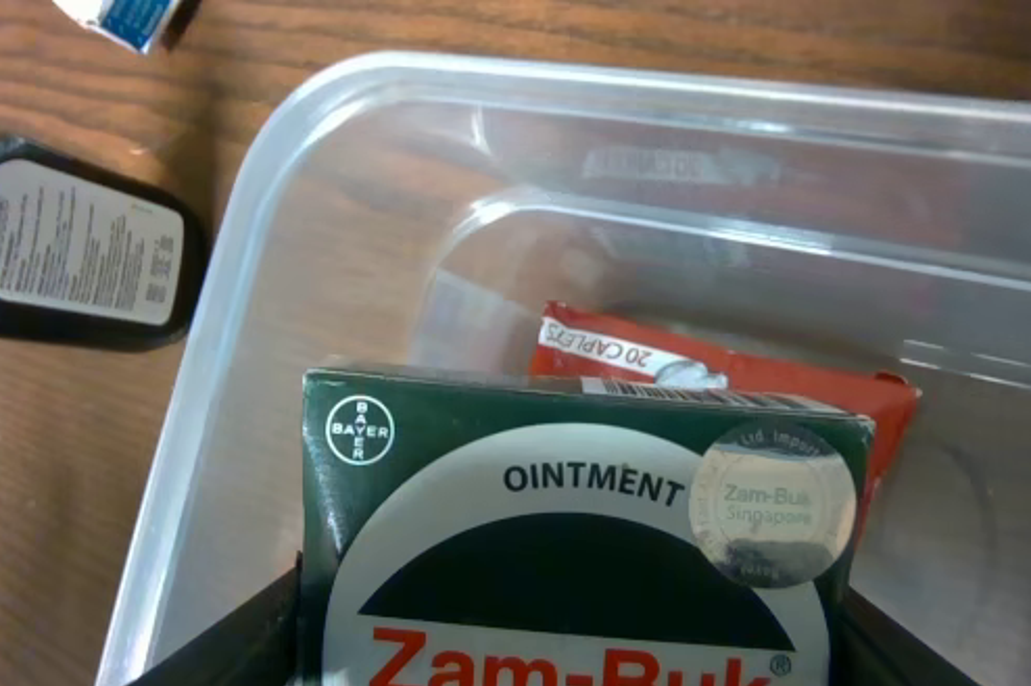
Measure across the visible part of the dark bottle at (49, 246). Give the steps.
Physical size ≈ 4.8 cm
Opposite edges: (39, 338), (59, 155)
Size in the image = √((59 − 39)² + (338 − 155)²) = 184 px
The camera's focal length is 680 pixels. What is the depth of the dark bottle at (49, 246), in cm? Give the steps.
Depth = focal length × physical size / size in the image = 680 × 4.8 / 184 = 17.7 cm
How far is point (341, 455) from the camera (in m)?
0.07
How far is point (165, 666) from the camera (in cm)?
6.4
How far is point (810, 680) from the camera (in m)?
0.07
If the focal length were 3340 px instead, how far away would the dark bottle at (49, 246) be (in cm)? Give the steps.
Depth = focal length × physical size / size in the image = 3340 × 4.8 / 184 = 87.1 cm
